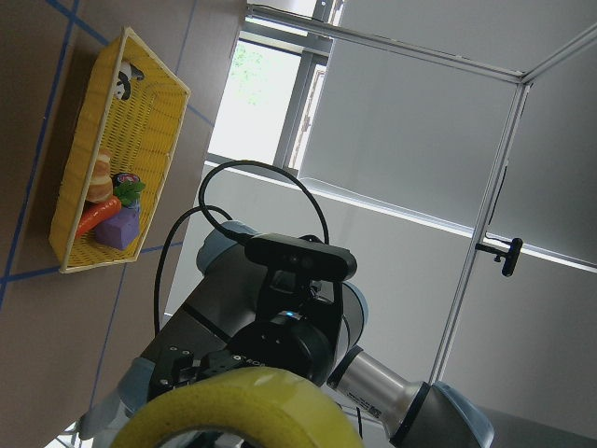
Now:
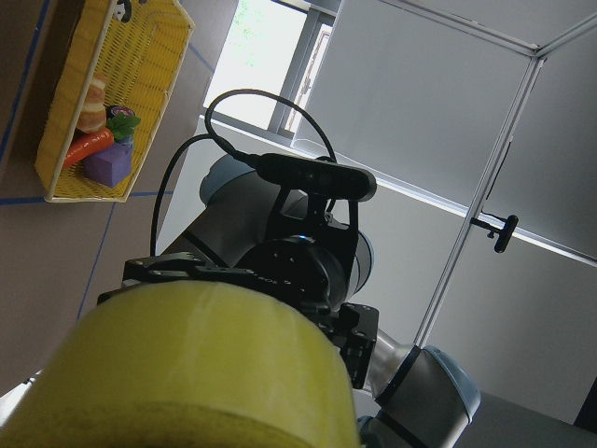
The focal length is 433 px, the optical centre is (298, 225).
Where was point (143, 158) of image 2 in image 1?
[150, 218]
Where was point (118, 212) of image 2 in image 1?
[130, 271]
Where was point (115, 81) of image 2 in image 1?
[119, 151]
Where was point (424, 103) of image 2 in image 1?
[421, 131]
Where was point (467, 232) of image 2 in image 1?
[474, 258]
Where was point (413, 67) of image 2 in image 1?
[407, 98]
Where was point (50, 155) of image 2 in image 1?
[63, 229]
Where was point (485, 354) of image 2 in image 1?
[510, 376]
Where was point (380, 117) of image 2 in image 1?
[379, 148]
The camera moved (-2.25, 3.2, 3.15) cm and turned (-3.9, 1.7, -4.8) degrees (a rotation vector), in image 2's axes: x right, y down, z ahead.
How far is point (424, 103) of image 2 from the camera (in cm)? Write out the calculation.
Same point in image 1: (421, 131)
Lens distortion: small
With the camera's turn undone = (421, 131) rotated by (3.9, -1.7, 4.8) degrees = (418, 111)
Disparity in y = 111 − 103 = 8 px, too small to triangulate
Depth ≈ 216.3 cm
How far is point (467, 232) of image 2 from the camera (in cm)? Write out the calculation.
Same point in image 1: (474, 258)
Lens distortion: small
With the camera's turn undone = (474, 258) rotated by (3.9, -1.7, 4.8) degrees = (456, 242)
Disparity in x = 456 − 467 = -11 px
Pixels from centre = 456 − 298 = 158 px
Depth = (focal length × move right − pixels from centre × move ahead) ÷ disparity = (433 × (-2.25) − 158 × 3.15) ÷ (-11) = (-974.25 − 497.7) ÷ (-11) = -1471.95 ÷ (-11) = 133.8 cm
